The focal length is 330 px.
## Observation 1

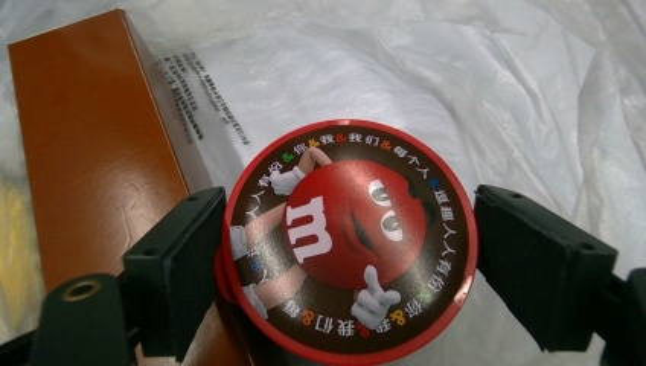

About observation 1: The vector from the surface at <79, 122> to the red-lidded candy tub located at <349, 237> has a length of 11.1 centimetres.
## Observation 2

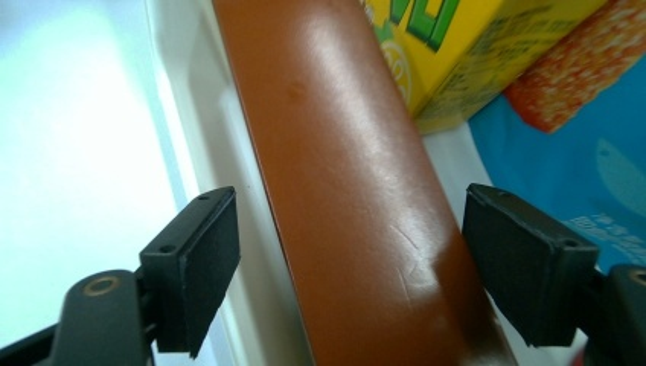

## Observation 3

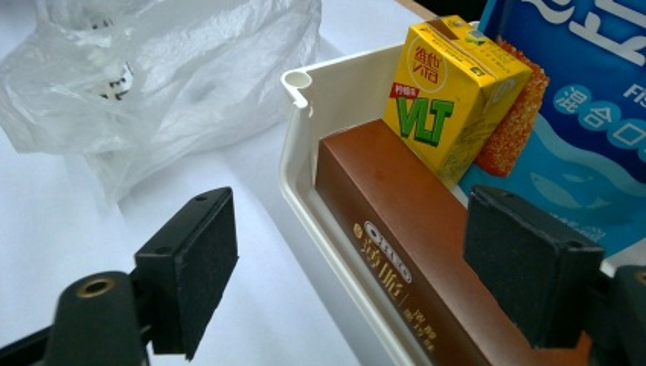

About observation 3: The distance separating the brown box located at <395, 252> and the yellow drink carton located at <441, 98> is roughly 9.7 centimetres.
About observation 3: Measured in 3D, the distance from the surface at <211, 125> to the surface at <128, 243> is 9.5 centimetres.
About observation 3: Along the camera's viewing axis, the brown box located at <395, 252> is 17.5 centimetres out.
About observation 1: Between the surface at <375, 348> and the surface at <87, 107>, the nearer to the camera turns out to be the surface at <375, 348>.
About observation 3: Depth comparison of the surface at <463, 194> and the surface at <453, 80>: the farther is the surface at <463, 194>.
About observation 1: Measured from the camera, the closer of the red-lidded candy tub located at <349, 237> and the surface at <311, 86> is the red-lidded candy tub located at <349, 237>.
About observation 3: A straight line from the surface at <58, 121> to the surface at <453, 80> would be 20.5 centimetres long.
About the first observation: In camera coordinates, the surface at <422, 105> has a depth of 19.0 centimetres.
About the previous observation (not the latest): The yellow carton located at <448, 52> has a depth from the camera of 10.4 centimetres.
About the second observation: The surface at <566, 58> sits 11.0 centimetres from the camera.
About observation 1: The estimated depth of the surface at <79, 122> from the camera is 12.1 centimetres.
